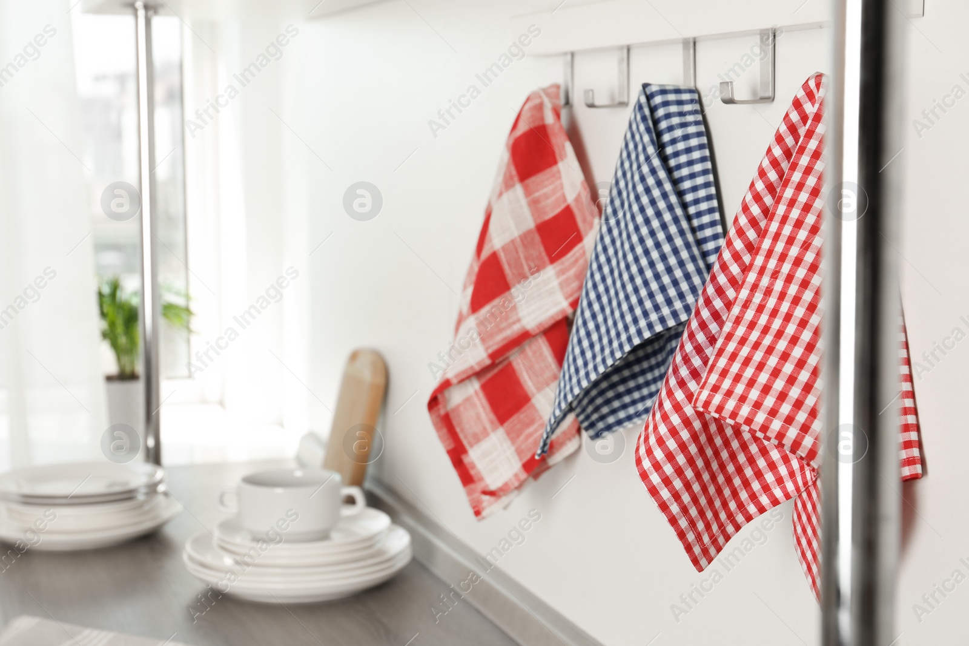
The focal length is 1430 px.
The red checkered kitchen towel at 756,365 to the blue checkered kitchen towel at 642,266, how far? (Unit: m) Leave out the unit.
0.173
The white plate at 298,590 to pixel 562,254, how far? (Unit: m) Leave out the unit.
0.475
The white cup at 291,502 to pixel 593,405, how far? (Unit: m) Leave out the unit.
0.408
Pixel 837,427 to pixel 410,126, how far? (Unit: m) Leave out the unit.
1.095
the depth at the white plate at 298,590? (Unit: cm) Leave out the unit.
150.6
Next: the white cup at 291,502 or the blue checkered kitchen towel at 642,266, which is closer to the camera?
blue checkered kitchen towel
